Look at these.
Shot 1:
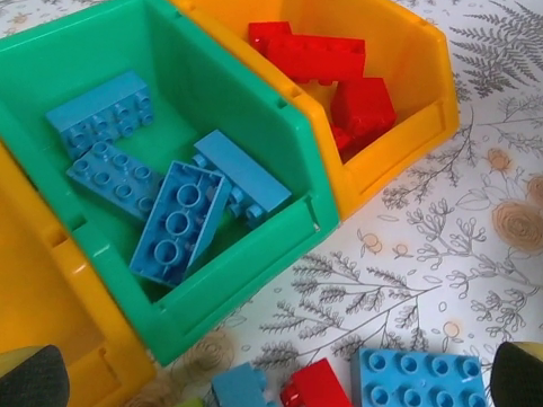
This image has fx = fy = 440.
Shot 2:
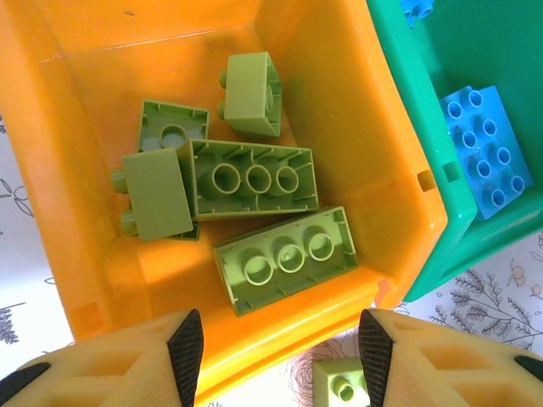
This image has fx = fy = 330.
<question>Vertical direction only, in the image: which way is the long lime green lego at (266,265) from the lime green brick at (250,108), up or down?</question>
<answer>down</answer>
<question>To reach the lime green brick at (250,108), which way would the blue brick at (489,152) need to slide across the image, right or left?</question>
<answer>left</answer>
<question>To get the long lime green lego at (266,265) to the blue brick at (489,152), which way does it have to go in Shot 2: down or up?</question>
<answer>up</answer>
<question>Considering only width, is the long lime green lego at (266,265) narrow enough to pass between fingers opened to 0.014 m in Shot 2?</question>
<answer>no</answer>
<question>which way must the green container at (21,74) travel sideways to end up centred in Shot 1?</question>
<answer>right</answer>
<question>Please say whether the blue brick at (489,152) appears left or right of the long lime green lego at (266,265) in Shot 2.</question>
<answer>right</answer>
